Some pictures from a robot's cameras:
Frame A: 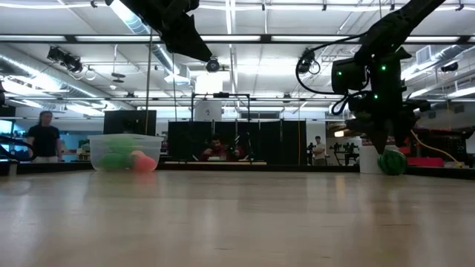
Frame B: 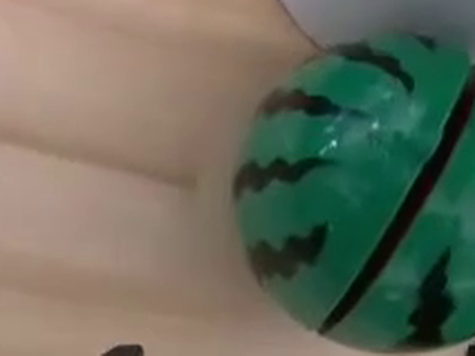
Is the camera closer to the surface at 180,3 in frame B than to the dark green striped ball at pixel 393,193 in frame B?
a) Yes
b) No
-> b
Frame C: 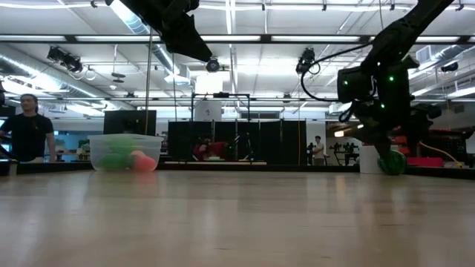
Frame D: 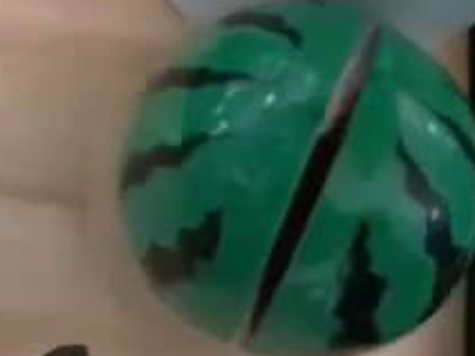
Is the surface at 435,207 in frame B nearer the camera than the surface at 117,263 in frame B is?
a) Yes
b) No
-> a
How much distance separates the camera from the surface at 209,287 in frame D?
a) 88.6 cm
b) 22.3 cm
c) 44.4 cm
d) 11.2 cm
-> d
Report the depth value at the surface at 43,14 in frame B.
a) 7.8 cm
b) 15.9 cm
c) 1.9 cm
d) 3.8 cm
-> b
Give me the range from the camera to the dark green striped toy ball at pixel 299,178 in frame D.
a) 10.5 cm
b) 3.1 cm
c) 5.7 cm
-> a
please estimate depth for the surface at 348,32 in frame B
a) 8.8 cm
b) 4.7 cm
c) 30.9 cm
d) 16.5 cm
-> d
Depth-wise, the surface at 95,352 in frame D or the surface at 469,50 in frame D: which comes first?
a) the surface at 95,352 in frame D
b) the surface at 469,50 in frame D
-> a
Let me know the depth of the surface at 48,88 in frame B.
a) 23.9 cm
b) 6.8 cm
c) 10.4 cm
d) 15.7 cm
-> d
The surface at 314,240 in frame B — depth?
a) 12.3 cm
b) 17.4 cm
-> a
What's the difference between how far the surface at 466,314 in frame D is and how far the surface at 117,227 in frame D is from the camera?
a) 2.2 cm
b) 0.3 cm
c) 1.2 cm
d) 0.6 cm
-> a
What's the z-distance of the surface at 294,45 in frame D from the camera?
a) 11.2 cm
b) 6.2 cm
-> a
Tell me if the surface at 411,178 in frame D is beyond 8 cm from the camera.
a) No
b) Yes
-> b
